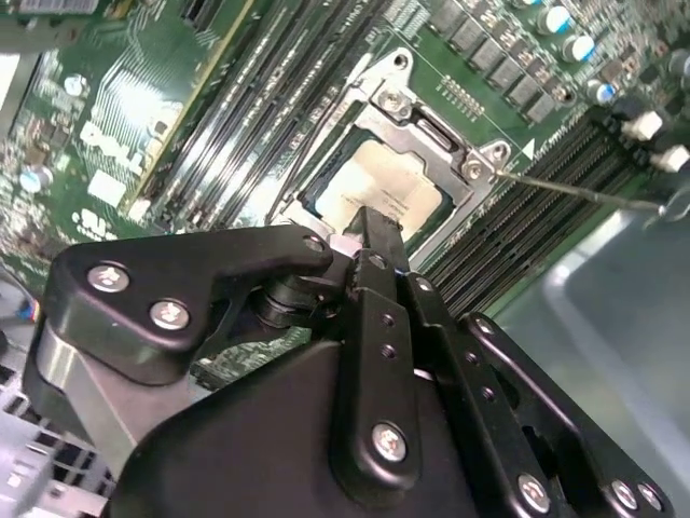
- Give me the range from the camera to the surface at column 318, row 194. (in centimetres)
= 18.1
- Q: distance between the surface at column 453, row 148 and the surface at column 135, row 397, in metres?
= 0.152
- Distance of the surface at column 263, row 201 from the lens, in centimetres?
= 18.7
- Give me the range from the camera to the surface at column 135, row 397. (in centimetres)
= 6.5
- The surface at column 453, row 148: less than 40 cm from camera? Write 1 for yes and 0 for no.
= 1
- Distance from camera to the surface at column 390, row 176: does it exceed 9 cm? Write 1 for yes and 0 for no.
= 1
